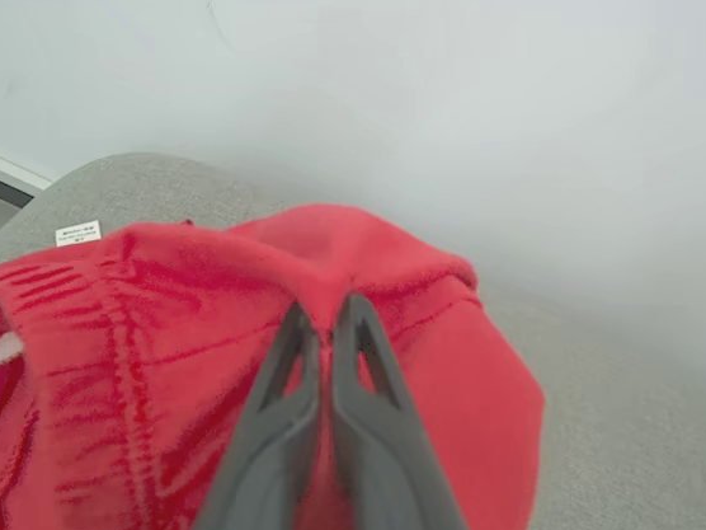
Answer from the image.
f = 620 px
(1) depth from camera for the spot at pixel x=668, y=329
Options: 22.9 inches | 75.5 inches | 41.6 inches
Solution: 22.9 inches
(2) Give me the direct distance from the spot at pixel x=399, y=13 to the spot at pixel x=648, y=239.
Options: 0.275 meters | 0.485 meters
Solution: 0.275 meters
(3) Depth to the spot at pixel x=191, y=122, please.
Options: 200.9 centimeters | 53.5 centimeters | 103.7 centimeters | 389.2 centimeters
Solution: 53.5 centimeters
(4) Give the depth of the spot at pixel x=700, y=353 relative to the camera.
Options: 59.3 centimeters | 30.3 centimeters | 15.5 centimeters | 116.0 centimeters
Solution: 59.3 centimeters
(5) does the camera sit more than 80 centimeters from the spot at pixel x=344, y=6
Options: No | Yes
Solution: No
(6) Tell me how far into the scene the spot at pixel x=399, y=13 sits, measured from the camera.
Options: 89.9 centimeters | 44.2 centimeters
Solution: 44.2 centimeters
